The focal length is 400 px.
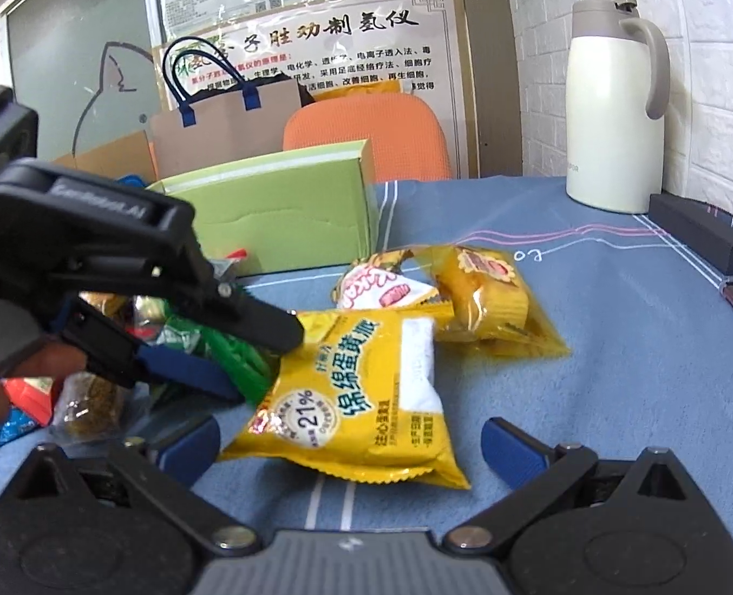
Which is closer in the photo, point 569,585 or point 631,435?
point 569,585

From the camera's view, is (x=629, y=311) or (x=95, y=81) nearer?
(x=629, y=311)

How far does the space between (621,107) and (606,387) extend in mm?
386

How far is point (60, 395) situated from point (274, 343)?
0.14 m

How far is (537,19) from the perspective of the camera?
80.6 cm

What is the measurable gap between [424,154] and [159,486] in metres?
0.83

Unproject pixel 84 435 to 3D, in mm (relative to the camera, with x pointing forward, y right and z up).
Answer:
(161, -145, -69)

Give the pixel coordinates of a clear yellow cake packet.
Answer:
(490,297)

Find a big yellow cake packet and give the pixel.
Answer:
(358, 395)

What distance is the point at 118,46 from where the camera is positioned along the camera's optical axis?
41.33 inches

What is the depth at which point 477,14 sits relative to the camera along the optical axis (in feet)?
3.18

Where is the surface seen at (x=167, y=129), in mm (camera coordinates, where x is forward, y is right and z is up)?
(919, -523, 460)

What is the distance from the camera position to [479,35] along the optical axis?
3.300 feet

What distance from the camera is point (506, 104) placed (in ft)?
3.64

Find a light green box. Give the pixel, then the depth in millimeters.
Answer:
[281,217], 342 millimeters

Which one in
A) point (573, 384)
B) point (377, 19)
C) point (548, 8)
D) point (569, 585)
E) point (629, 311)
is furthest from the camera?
point (377, 19)

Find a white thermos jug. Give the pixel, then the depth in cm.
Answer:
(612,118), 37.5 cm

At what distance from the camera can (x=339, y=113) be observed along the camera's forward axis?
821 millimetres

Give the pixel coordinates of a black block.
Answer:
[701,232]

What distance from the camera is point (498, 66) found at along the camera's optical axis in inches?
41.34

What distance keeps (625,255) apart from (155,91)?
145.0 centimetres

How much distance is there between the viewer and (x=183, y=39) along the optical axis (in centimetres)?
101.4
